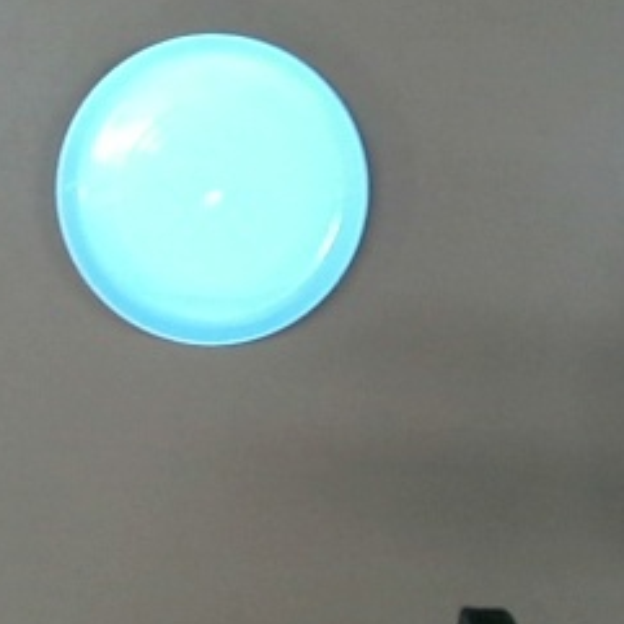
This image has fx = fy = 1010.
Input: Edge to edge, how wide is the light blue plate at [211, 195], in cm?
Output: 18.6 cm
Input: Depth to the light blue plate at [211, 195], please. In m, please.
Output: 0.613 m
